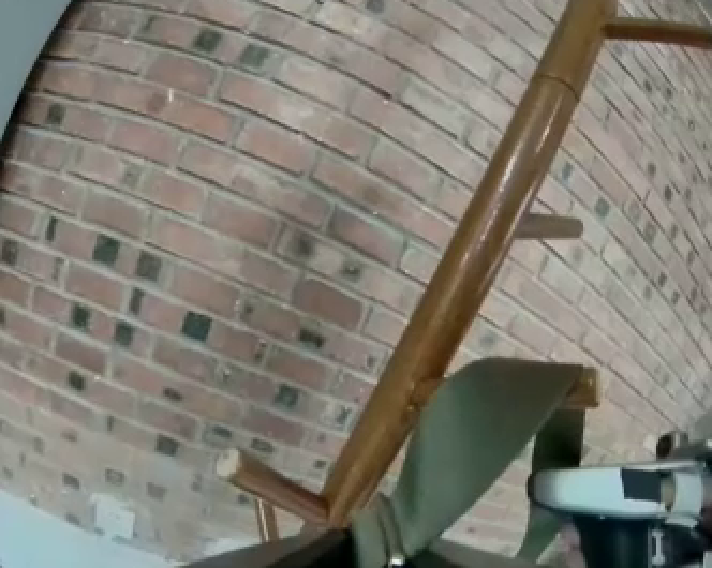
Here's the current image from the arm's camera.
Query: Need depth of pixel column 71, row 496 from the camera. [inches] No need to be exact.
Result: 18 inches
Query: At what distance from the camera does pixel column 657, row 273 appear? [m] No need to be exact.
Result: 0.61 metres
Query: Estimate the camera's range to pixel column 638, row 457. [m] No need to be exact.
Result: 0.68 metres
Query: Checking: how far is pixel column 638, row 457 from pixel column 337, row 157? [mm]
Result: 1120 millimetres
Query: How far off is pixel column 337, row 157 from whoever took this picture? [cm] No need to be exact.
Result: 49 centimetres
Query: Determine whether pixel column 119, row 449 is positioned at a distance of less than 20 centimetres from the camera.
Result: no
